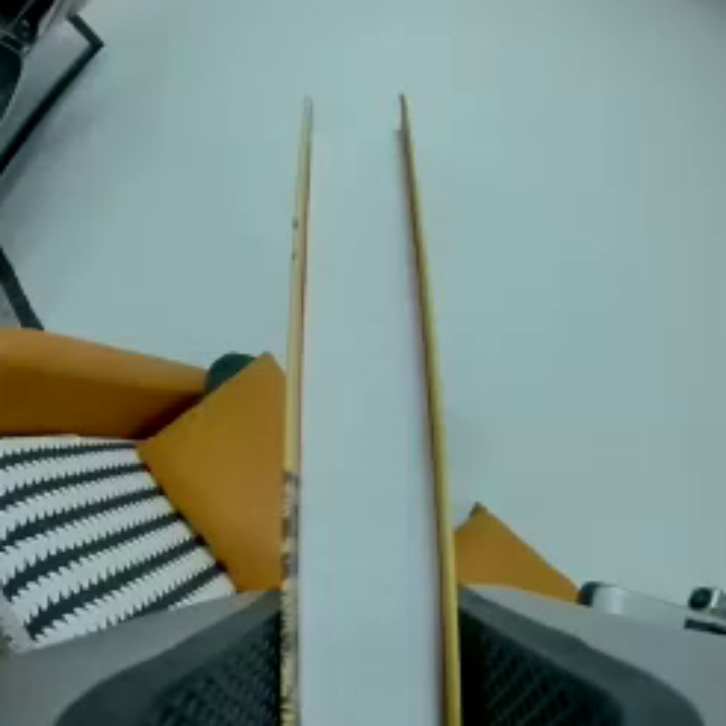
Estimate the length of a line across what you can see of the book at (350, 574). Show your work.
Physical size ≈ 3.8 cm
Endpoints: (285, 576), (456, 573)
Apparent size = √((456 − 285)² + (576 − 573)²) = 171 px
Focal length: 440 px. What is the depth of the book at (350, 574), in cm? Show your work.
Depth = focal length × physical size ÷ apparent size = 440 × 3.8 ÷ 171 = 9.8 cm
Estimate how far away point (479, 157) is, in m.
1.144
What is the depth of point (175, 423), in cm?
94.9
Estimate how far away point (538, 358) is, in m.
1.058
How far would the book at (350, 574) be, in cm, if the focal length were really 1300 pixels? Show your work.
Depth = focal length × physical size ÷ apparent size = 1300 × 3.8 ÷ 171 = 28.9 cm
